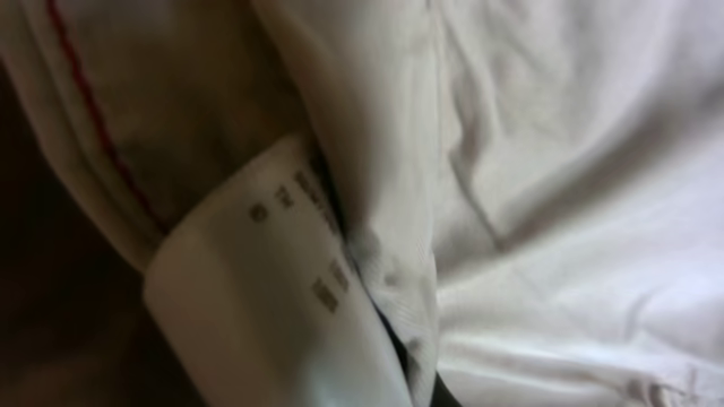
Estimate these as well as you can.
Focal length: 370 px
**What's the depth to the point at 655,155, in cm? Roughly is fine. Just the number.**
16

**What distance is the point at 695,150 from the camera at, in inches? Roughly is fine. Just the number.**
6

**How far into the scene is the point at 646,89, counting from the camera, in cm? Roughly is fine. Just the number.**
15

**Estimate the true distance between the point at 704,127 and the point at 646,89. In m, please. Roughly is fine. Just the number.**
0.03

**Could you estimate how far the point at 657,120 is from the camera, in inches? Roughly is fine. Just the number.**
6

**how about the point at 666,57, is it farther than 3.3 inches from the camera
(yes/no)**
Yes

